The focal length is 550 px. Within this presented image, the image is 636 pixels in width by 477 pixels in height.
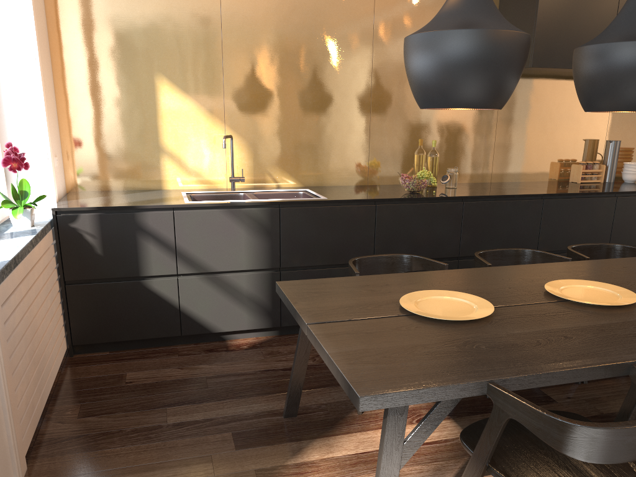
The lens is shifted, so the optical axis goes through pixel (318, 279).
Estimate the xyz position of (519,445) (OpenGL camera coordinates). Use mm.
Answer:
(628, -517, -1712)

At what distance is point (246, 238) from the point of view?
3.35m

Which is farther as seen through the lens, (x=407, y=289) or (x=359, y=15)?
(x=359, y=15)

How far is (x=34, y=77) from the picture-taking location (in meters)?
3.01

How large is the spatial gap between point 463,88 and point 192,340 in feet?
7.74

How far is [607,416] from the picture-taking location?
2.67 meters

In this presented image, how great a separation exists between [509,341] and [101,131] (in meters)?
2.97

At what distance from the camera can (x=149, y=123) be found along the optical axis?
367 cm

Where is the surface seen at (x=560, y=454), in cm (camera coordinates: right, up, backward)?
(74, -53, -167)

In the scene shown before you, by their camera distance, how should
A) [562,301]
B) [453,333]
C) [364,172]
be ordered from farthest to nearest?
[364,172] > [562,301] > [453,333]

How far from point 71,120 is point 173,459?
238 cm

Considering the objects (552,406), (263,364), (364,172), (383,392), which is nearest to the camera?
(383,392)

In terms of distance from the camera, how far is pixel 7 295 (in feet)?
6.93

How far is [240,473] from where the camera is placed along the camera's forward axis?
221cm

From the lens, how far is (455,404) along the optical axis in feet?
5.33

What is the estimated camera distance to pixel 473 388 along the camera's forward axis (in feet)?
5.02

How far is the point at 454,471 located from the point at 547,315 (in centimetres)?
74

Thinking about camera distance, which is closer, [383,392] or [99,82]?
[383,392]

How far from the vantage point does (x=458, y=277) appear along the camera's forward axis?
2.52 m

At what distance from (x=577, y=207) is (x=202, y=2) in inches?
116

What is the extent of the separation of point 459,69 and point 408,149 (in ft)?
8.39

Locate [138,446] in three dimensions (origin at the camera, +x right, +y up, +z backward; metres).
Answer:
(-0.78, -0.72, -2.38)

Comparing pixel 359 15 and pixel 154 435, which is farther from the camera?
pixel 359 15
